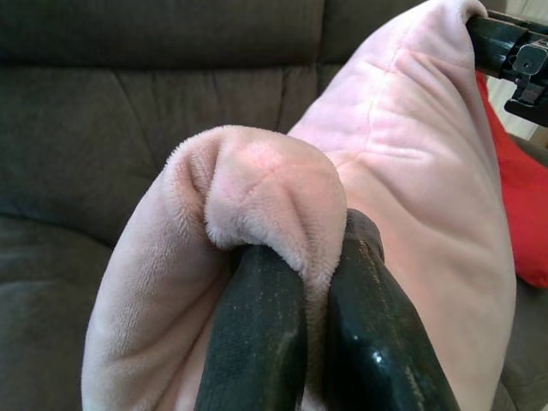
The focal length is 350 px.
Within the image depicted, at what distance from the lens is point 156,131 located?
1.820ft

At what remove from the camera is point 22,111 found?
1.484 feet

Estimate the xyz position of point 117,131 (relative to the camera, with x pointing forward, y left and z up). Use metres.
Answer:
(0.519, 0.242, 0.107)

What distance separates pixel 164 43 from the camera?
1.736 feet

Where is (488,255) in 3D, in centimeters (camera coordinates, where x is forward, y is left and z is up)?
(13.5, -8.3, -2.1)

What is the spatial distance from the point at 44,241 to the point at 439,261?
0.530m

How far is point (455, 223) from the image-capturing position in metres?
0.136

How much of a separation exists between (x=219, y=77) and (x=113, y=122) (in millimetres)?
204

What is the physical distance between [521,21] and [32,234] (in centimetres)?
57.9

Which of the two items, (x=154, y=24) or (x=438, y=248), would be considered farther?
(x=154, y=24)

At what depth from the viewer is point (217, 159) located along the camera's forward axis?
2.88 inches

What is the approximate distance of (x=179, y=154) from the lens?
74 millimetres

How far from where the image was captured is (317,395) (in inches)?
2.70

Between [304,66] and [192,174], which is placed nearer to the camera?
[192,174]

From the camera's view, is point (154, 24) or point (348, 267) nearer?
point (348, 267)

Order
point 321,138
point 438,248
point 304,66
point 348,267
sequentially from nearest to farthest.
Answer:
point 348,267, point 438,248, point 321,138, point 304,66

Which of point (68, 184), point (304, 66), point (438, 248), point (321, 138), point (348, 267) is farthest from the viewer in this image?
point (304, 66)

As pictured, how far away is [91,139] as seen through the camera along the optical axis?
49.9cm

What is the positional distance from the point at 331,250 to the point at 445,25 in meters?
0.192

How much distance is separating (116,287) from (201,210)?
30mm

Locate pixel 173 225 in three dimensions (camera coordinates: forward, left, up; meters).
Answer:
(0.072, 0.022, -0.005)

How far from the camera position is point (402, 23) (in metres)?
0.209

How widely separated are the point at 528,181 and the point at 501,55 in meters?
0.804
